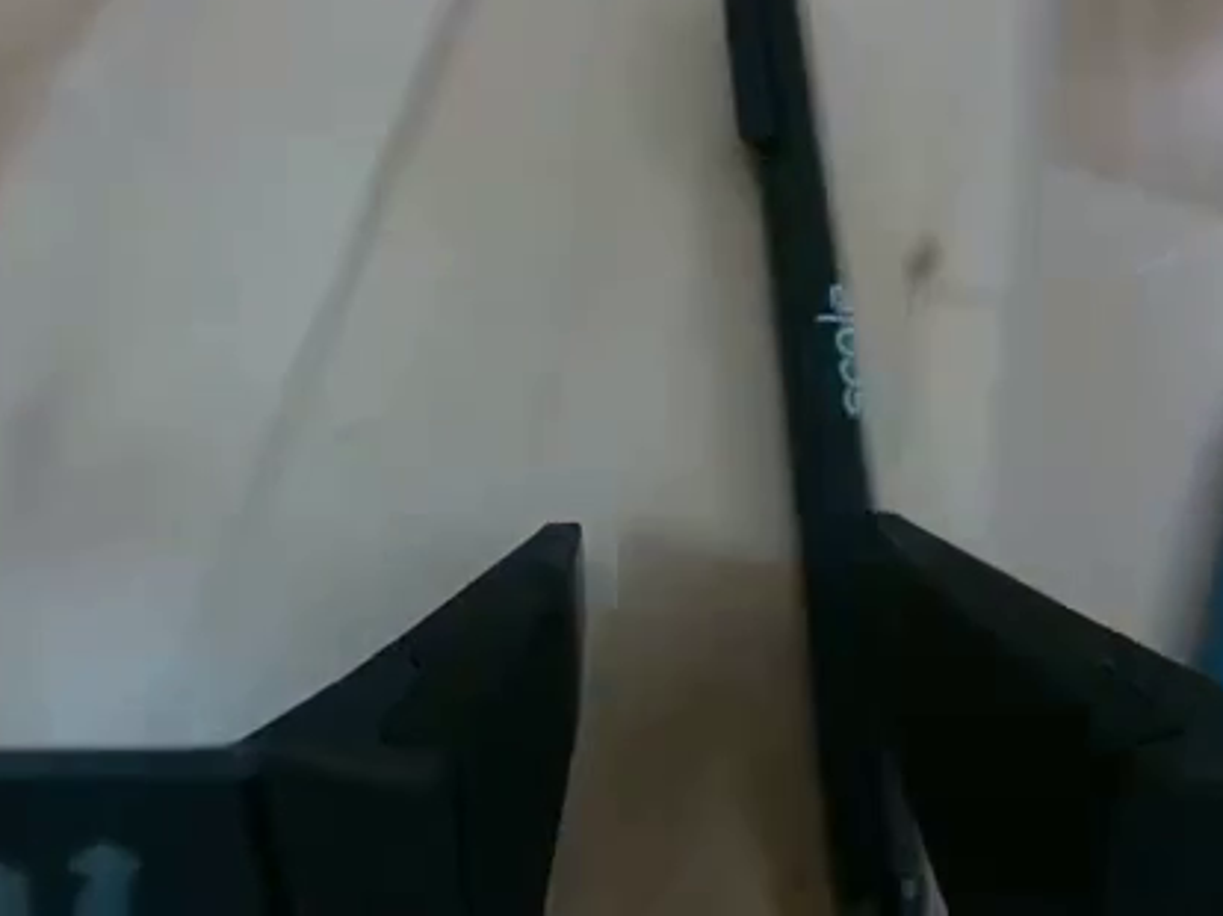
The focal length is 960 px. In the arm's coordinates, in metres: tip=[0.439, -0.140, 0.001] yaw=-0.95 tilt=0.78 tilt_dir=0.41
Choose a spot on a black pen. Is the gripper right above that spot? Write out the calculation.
Black pen: at (869, 825)
Spot straight below the gripper: (703, 569)
Error right in the picture ~ 0.017 m
Error up in the picture ~ -0.028 m
Picture right, in the arm's axes = (cos(yaw), sin(yaw)) = (cos(-0.95), sin(-0.95)) = (0.582, -0.813)
Picture up, in the arm's axes = (-sin(yaw), cos(yaw)) = (0.813, 0.582)
Move = error right * picture right + error up * picture up = 0.017 * (0.582, -0.813) + (-0.028) * (0.813, 0.582) = (-0.013, -0.030) m
Target = tip + move = (0.439, -0.140) + (-0.013, -0.030) = (0.426, -0.170) m
Distance to move = sqrt((-0.013)**2 + (-0.030)**2) = 0.033 m
Lined up (within 0.02 m)? 0.033 >= 0.02, so no
